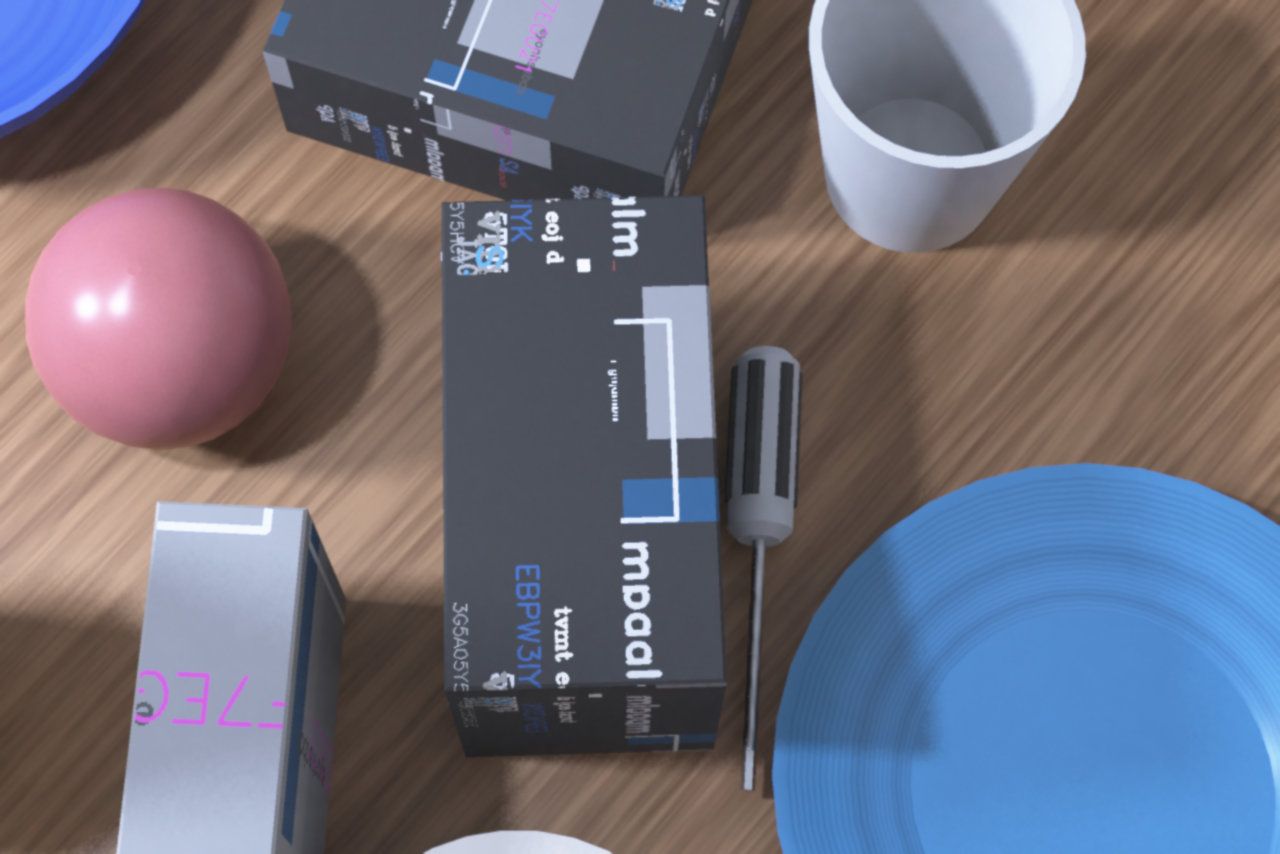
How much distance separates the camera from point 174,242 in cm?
58.5

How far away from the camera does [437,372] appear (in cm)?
64.3

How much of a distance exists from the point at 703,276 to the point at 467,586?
0.093 m

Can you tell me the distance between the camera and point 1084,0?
2.233ft

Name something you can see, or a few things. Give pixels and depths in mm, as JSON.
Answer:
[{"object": "box", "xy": [580, 477], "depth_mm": 550}, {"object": "screwdriver", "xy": [761, 492], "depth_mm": 615}]

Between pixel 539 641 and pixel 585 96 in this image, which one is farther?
pixel 585 96

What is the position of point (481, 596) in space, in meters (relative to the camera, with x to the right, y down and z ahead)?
(-0.036, 0.038, 0.541)

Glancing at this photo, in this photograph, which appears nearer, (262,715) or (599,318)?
(262,715)

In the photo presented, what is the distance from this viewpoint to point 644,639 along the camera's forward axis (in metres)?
0.538

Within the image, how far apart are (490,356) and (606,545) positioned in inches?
2.09

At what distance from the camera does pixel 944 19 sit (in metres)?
0.632

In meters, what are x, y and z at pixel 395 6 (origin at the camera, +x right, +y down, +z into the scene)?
(-0.064, -0.109, 0.623)

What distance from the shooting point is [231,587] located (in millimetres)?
537

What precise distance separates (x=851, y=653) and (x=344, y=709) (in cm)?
13.0

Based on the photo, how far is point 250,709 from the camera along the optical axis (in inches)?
20.81

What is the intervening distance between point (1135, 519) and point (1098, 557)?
0.045 feet

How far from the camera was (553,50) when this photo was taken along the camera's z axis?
24.39 inches

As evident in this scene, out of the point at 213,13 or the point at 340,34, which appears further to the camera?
the point at 213,13
